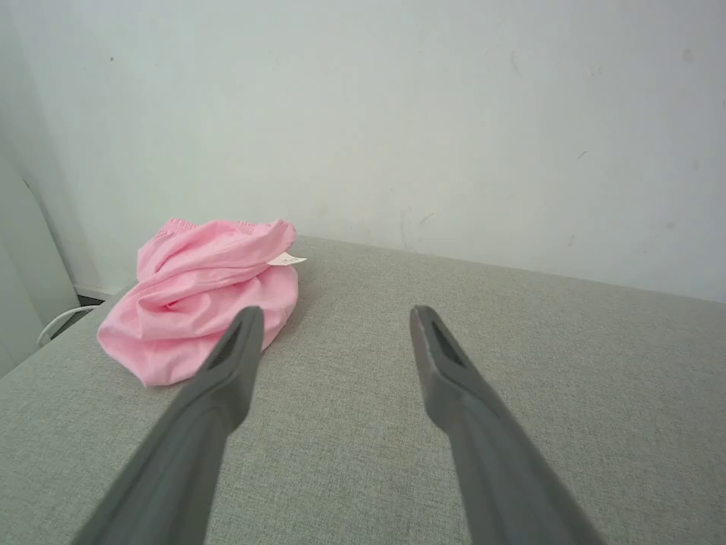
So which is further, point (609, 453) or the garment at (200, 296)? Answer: garment at (200, 296)
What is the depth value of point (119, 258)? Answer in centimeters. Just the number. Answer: 86.7
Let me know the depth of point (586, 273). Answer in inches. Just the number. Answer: 24.1
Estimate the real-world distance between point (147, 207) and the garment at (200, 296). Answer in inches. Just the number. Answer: 23.4
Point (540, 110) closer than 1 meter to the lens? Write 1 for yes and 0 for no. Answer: 1
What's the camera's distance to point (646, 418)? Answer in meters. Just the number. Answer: 0.260
